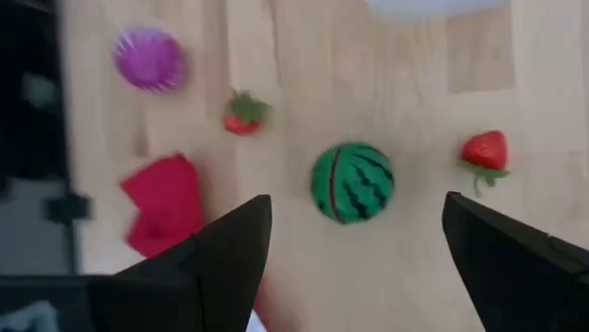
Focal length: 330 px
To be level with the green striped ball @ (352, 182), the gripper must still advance 10.6 cm.
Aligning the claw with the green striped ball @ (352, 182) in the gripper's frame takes 0.8 cm right and 4.2 cm down.
